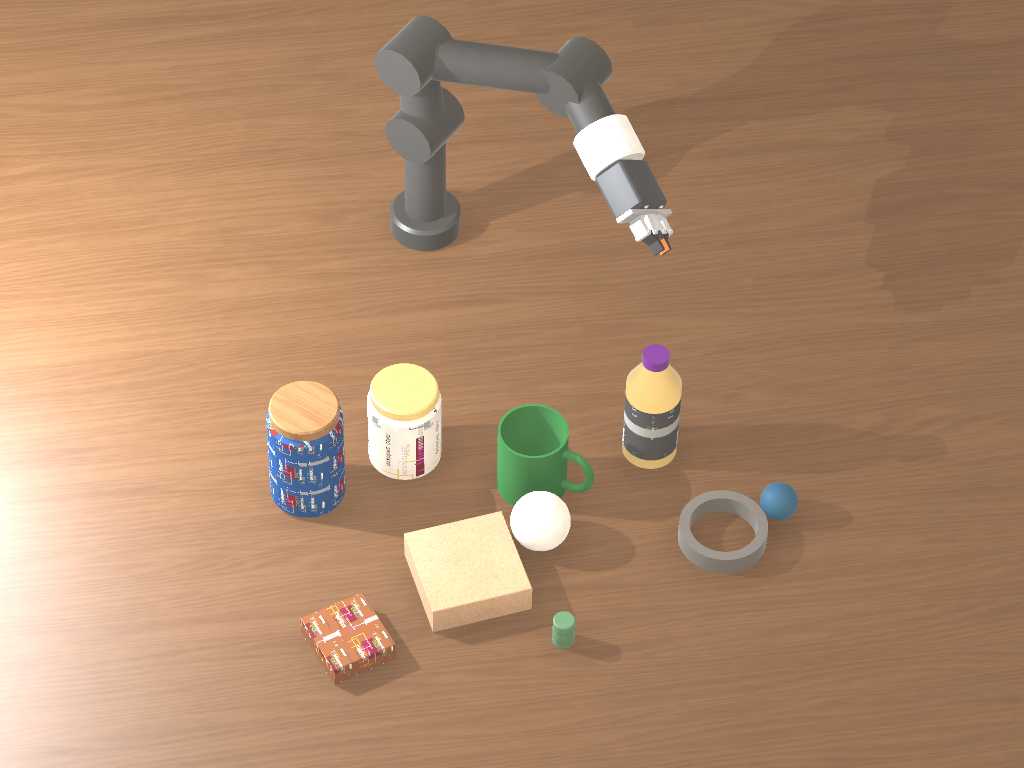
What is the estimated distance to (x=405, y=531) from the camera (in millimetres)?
3618

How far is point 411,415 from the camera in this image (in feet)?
11.75

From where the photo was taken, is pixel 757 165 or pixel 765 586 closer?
pixel 765 586

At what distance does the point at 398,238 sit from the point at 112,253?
1.124 ft

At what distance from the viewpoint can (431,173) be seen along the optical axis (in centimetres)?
382.2

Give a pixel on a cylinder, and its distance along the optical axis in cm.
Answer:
(563, 630), 348.9 cm

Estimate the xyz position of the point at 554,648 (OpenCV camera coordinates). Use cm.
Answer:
(4.6, 28.6, 351.6)

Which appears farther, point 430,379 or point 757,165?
point 757,165

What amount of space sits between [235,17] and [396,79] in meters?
0.52

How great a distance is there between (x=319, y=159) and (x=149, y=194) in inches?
8.42

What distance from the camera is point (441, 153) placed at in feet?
12.49

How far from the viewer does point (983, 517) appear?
11.958 feet

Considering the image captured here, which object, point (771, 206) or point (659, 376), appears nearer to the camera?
point (659, 376)

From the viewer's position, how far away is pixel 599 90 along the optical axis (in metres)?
3.72

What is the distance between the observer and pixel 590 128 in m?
3.70

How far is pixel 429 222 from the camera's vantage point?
3.88m

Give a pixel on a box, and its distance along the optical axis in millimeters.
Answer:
[348, 638], 3487 millimeters

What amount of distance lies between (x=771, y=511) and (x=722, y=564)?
8.9 cm

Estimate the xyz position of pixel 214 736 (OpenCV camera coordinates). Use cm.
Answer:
(-31.4, 37.2, 343.3)
